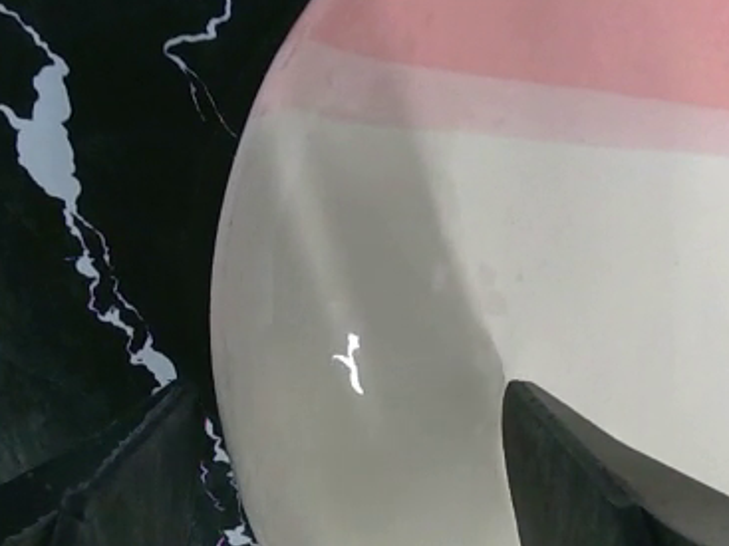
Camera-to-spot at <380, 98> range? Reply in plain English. Approximately 5.8 inches.
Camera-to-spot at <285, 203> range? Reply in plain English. Approximately 5.5 inches.
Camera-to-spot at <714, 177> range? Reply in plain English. Approximately 6.7 inches.
